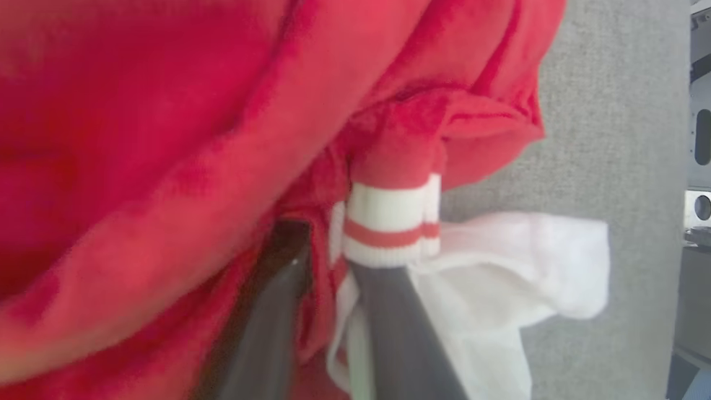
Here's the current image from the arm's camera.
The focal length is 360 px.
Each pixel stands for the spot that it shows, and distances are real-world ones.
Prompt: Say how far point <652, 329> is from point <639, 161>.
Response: 62 millimetres

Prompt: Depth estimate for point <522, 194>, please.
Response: 115 millimetres

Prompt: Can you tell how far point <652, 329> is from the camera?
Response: 130 millimetres

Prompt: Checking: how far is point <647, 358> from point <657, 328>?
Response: 12 millimetres

